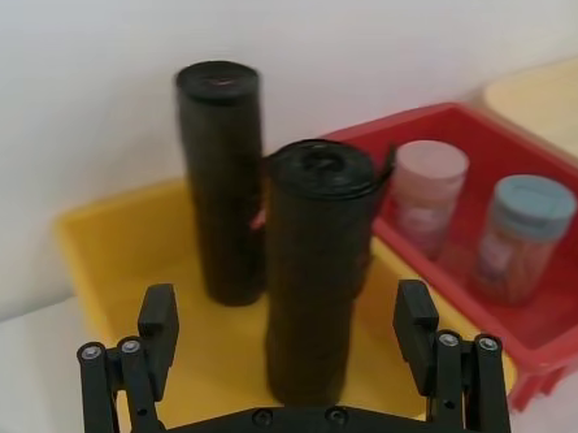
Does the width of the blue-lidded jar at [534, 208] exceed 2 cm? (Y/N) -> Y
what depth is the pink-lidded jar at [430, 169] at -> 36.6 cm
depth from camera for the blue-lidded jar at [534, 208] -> 32.8 cm
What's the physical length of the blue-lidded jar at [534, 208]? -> 9.0 cm
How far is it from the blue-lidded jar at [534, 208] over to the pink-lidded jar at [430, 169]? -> 7.4 cm
